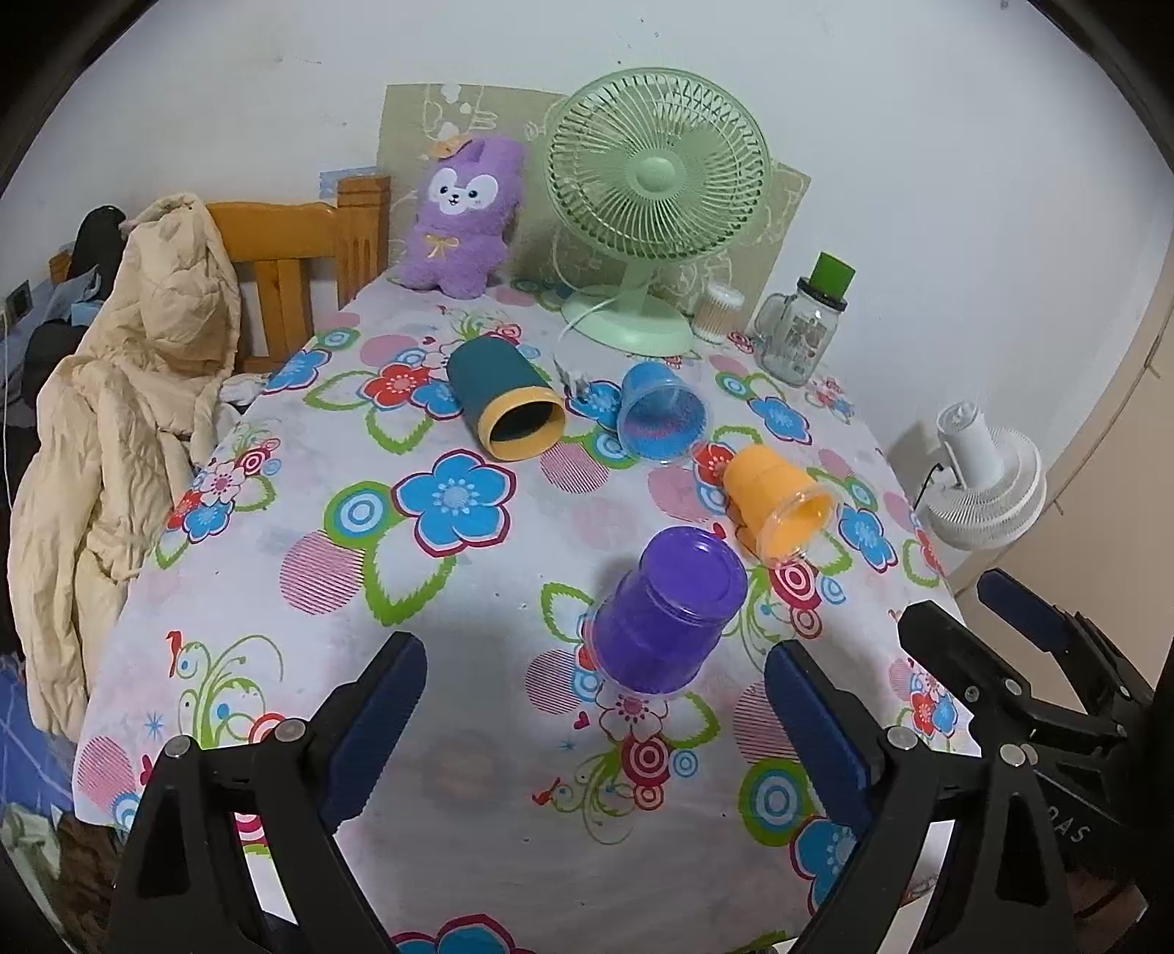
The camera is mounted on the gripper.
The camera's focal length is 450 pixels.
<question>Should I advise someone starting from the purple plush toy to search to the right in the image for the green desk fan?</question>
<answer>Yes.</answer>
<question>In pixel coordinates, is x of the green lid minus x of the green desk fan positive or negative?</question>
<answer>Positive.</answer>
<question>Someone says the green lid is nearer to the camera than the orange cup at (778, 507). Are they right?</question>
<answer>No.</answer>
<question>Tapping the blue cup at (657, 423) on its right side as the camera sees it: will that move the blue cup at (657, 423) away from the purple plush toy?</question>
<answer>No.</answer>
